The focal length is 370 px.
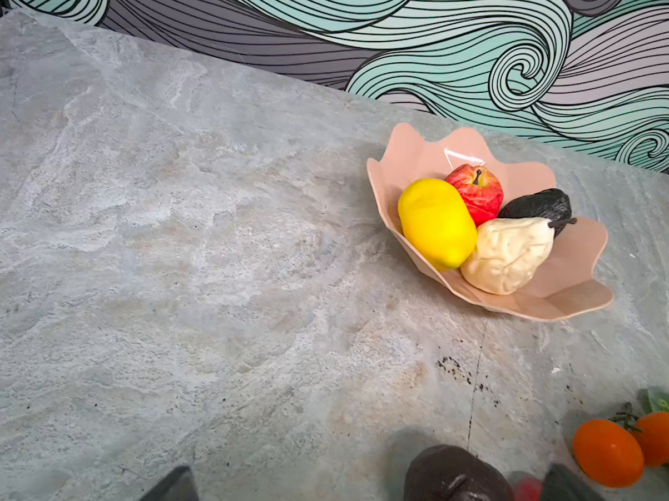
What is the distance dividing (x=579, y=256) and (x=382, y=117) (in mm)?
323

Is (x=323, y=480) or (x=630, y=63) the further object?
(x=630, y=63)

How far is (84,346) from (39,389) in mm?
30

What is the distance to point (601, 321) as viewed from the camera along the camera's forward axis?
375 mm

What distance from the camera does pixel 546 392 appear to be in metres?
0.302

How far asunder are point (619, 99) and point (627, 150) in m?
0.112

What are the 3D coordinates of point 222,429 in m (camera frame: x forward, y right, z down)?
(0.236, -0.068, 0.104)

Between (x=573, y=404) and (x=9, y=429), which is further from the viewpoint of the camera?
(x=573, y=404)

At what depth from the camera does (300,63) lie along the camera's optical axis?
575 millimetres

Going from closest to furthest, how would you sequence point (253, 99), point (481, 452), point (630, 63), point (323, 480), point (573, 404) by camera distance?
point (323, 480) < point (481, 452) < point (573, 404) < point (253, 99) < point (630, 63)

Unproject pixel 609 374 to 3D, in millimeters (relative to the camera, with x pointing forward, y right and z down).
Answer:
(331, 264, 111)

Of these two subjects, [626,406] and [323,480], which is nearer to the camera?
[323,480]

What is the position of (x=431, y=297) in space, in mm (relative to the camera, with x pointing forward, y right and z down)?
(343, 92, 42)

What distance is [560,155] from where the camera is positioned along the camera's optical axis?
24.72 inches

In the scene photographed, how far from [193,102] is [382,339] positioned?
34.1cm

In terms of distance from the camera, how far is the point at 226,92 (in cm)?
49.0

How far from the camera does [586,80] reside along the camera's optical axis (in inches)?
23.82

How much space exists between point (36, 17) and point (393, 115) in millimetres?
454

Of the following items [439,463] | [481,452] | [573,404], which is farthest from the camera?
[573,404]

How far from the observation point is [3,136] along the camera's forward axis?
0.356 metres

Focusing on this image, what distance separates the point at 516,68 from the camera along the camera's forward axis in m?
0.589

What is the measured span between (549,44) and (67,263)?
67.1cm

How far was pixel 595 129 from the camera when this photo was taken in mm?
659
